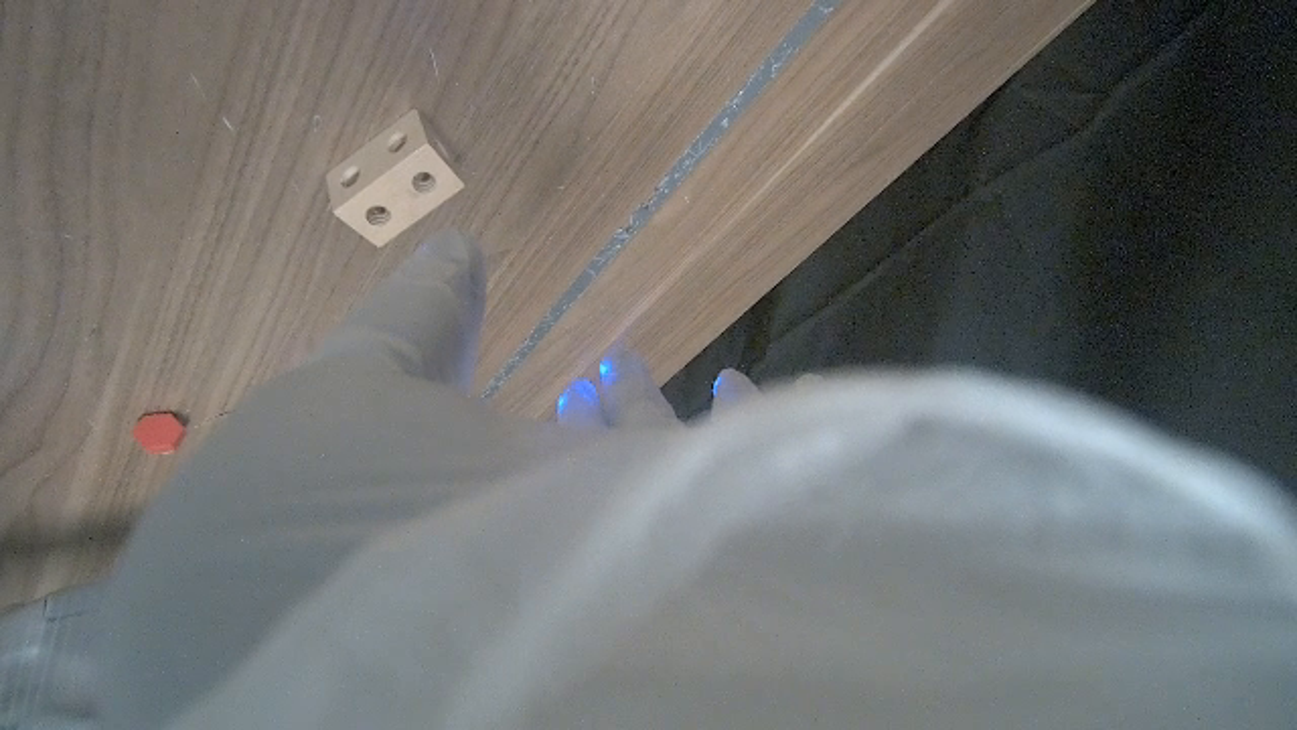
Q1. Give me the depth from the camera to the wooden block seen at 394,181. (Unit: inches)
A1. Approx. 9.2 inches

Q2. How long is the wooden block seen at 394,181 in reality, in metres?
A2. Approx. 0.059 metres

